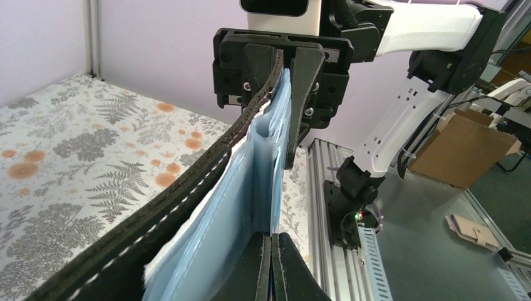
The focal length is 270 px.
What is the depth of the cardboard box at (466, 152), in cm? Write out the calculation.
True span ~ 24.4 cm
Endpoints: (445, 182), (492, 118)
Span in pixels = sqrt((492 - 445)**2 + (182 - 118)**2) = 79 px
Depth = focal length * true span / span in pixels = 270 * 24.4 / 79 = 83.4 cm
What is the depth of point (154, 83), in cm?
84.0
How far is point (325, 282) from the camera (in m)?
0.494
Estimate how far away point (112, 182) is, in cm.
51.6
